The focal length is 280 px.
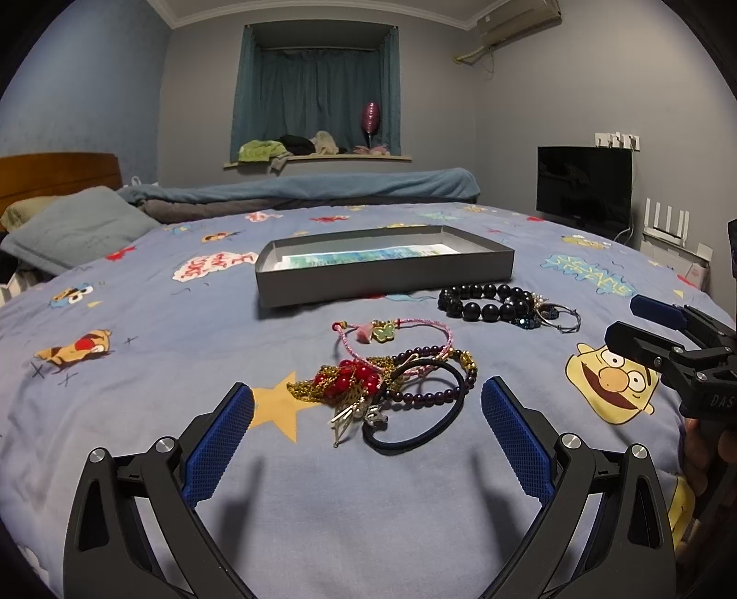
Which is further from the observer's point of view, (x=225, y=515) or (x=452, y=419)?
(x=452, y=419)

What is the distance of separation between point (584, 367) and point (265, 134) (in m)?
3.08

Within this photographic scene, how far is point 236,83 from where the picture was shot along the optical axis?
64.77 inches

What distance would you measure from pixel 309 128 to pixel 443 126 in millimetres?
1345

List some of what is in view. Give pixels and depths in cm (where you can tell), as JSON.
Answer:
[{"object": "grey shallow box", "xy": [383, 276], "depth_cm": 27.6}, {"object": "purple bead bracelet", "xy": [437, 378]}, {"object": "pink cord bracelet", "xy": [387, 333]}, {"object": "black hair tie", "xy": [415, 414]}, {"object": "black bead bracelet", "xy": [488, 301]}, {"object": "black monitor", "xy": [585, 189], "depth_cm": 114.2}]

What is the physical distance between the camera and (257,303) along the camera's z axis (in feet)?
0.96

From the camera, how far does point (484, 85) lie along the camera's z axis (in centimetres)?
192.5

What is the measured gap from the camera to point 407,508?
97mm

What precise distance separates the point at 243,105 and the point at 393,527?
106.32 inches

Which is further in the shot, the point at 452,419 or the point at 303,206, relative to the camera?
the point at 303,206

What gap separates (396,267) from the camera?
27.6cm

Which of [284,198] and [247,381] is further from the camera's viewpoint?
[284,198]

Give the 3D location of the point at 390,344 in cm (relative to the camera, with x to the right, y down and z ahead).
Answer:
(1.5, 2.8, 19.9)

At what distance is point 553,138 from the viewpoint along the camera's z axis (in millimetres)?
1421

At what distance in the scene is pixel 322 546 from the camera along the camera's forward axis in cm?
8.1

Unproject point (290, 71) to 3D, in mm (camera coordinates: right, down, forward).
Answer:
(-823, -2459, 2148)

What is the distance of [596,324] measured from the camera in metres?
0.21

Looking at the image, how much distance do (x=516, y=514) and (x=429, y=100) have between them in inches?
112.75
